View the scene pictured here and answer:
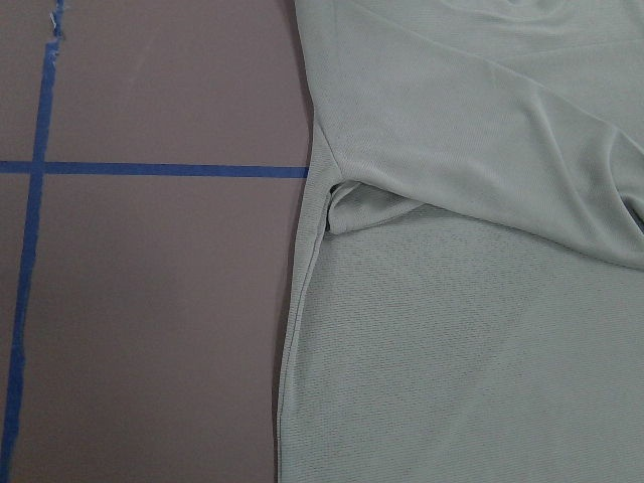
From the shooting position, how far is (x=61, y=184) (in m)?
0.359

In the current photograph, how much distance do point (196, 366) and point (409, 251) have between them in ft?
0.631

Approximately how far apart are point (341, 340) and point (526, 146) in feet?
0.837

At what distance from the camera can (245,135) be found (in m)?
0.397

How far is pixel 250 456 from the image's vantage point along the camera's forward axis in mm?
334

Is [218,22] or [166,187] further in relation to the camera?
[218,22]

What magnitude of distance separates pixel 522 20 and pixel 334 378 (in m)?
0.411

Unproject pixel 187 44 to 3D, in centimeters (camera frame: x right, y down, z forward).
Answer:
(-11.8, -17.5, 41.0)

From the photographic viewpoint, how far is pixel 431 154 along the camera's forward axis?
0.420m

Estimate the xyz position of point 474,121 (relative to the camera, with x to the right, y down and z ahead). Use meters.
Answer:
(0.142, -0.116, 0.439)

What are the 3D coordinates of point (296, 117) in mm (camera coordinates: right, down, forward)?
(-23, -111, 410)

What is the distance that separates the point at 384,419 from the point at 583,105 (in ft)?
1.196

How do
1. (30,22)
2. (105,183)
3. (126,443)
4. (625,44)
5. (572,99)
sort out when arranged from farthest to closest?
(625,44)
(572,99)
(30,22)
(105,183)
(126,443)

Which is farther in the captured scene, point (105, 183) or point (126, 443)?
point (105, 183)

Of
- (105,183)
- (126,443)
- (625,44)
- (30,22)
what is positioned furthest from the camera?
(625,44)

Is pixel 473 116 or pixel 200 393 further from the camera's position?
pixel 473 116

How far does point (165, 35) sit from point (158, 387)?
0.969ft

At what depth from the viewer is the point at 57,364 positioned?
0.327 metres

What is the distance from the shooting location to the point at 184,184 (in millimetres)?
376

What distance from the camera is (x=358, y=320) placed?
1.217ft

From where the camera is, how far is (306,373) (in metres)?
0.353

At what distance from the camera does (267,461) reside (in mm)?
335

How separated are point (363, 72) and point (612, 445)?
383 millimetres
